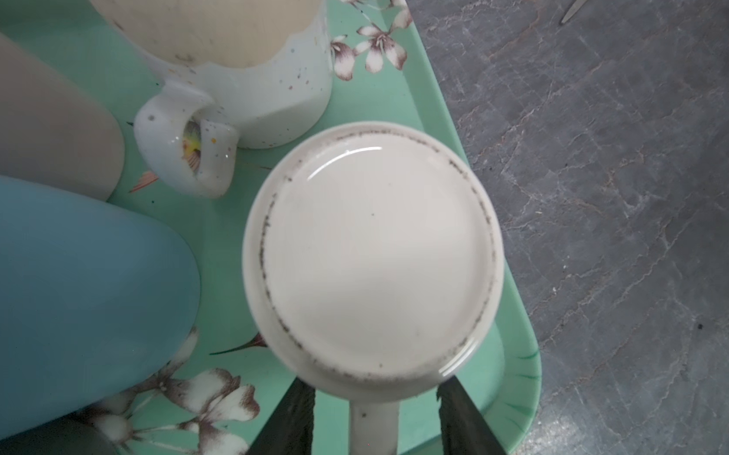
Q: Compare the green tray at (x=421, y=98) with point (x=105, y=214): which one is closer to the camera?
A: point (x=105, y=214)
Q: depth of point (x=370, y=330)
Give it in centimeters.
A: 7.7 cm
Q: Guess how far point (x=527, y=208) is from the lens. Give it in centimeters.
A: 18.1 cm
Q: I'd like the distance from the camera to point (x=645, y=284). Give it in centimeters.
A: 17.7 cm
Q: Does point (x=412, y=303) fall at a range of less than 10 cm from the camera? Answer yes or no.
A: yes
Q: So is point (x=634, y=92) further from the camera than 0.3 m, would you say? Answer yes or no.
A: no
